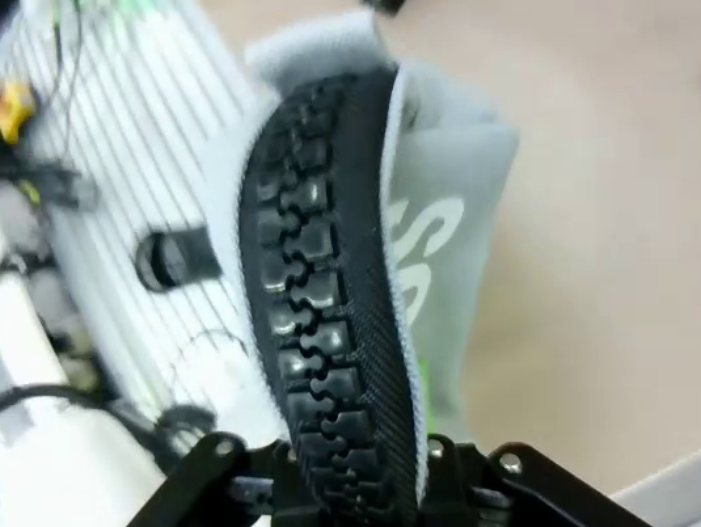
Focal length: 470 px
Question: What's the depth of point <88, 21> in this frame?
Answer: The camera is 62.5 cm from point <88, 21>.

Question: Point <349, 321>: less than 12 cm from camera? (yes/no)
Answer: yes

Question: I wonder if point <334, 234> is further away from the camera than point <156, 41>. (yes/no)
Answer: no

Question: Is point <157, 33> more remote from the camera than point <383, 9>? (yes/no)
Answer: yes

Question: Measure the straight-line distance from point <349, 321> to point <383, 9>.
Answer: Roughly 34.3 cm in a straight line.

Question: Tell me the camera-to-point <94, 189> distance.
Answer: Its depth is about 65.8 cm.

